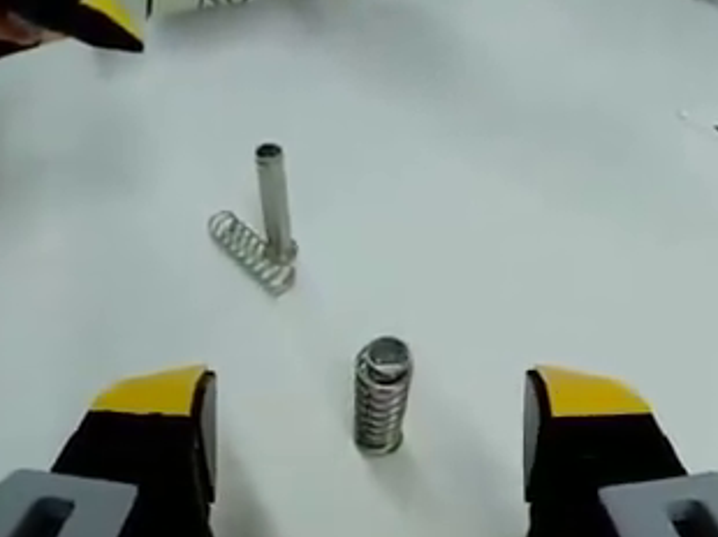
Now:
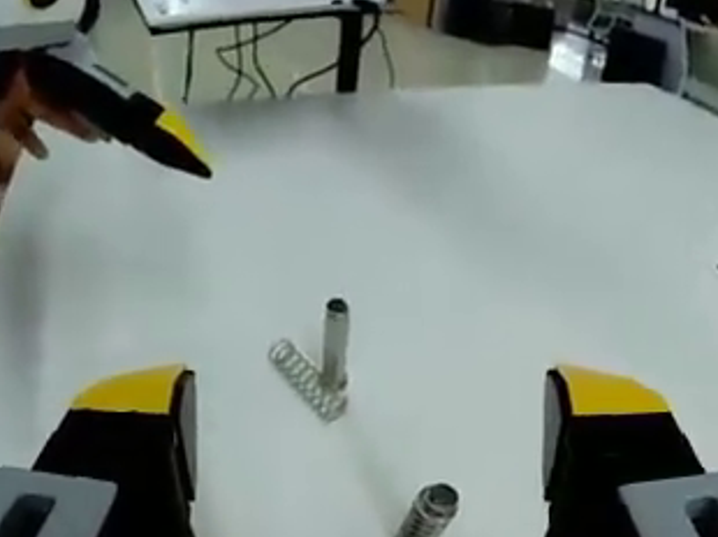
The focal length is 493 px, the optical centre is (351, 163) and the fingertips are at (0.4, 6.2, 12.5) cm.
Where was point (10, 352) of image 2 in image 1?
out of view
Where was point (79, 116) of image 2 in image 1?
[14, 17]
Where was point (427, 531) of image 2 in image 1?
[382, 408]
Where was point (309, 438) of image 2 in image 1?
[256, 317]
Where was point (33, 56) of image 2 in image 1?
out of view
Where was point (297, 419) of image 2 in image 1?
[242, 296]
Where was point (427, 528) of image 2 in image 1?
[380, 405]
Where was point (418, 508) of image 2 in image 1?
[361, 374]
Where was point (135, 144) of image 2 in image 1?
[67, 32]
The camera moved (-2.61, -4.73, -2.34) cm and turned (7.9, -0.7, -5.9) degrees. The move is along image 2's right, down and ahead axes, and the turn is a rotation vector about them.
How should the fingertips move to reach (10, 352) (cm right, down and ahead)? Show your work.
In image 1: out of view, so can't triangulate
Estimated depth ~ 22.4 cm
Right of the camera ~ -20.2 cm
Down from the camera ~ 11.3 cm
Offset = (right, down, depth) - fingertips = (-20.2, 11.3, 22.4) - (0.4, 6.2, 12.5) = (-20.6, 5.1, 9.9) cm
Between the fingers? no
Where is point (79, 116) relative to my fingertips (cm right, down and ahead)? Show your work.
In image 1: (14, 17)
Lens distortion: too large to triangulate
Estimated depth ~ 27.7 cm
Right of the camera ~ -17.2 cm
Down from the camera ~ -2.9 cm
Offset = (right, down, depth) - fingertips = (-17.2, -2.9, 27.7) - (0.4, 6.2, 12.5) = (-17.6, -9.1, 15.2) cm
Between the fingers? no
